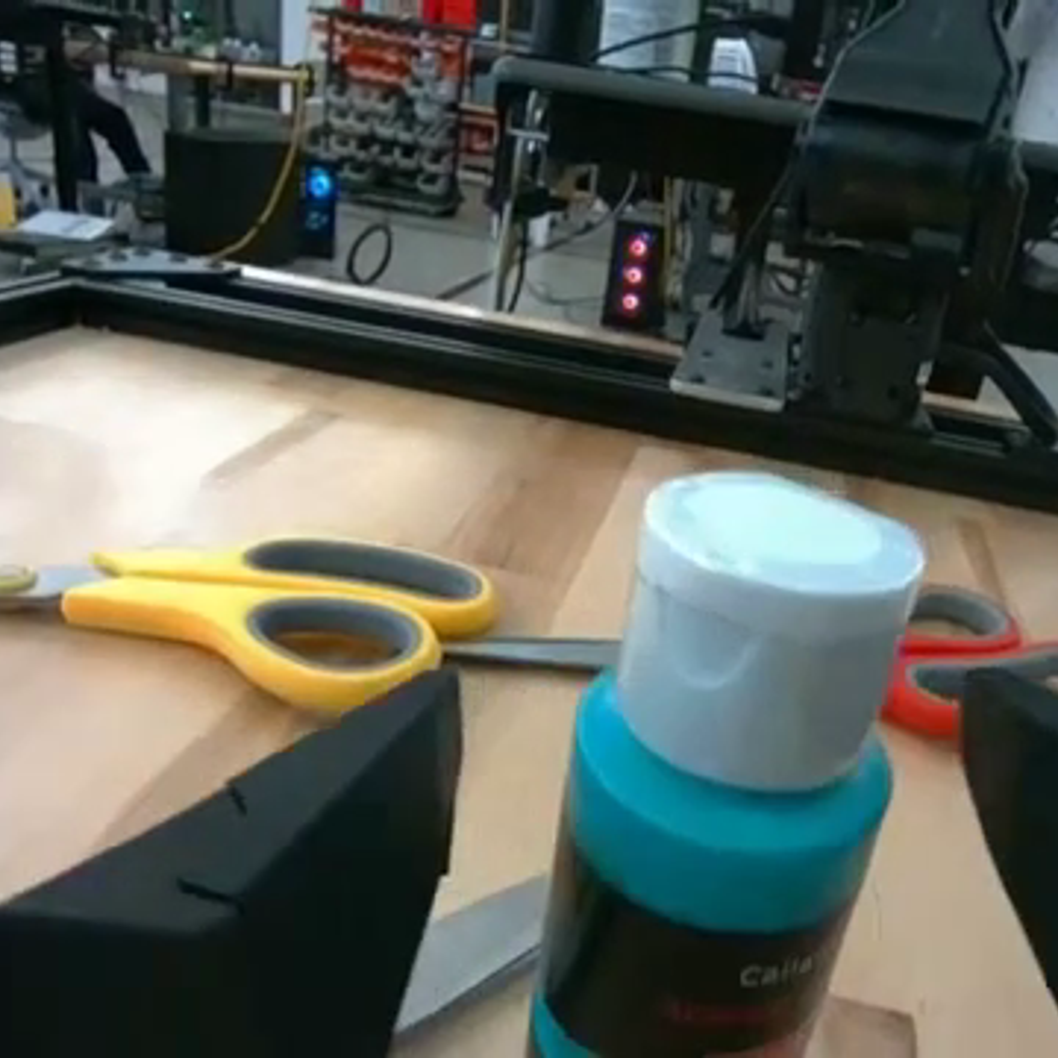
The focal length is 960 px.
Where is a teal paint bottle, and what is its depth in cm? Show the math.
Location: (730, 768)
Edges: (574, 753), (885, 802)
Span in pixels = √((885 − 574)² + (802 − 753)²) = 315 px
Physical span ≈ 3.1 cm
Depth = focal length × physical span / span in pixels = 960 × 3.1 / 315 = 9.4 cm
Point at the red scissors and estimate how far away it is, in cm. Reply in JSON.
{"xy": [938, 656], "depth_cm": 25.6}
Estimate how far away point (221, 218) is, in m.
3.989
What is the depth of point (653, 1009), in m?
0.096
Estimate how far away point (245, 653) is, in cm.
21.2
